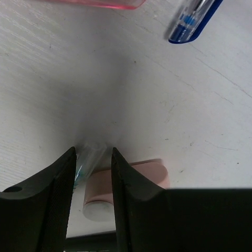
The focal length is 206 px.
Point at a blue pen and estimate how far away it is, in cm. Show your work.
Position in the image: (193, 21)
Endpoints: (179, 10), (204, 26)
Apparent size = √((204 - 179)² + (26 - 10)²) = 30 px
True size ≈ 1.4 cm
Depth = focal length · true size / apparent size = 206 · 1.4 / 30 = 9.6 cm
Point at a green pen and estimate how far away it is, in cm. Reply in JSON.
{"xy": [87, 158], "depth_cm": 15.4}
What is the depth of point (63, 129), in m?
0.137
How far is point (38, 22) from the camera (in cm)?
9.7
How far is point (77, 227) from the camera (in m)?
0.223
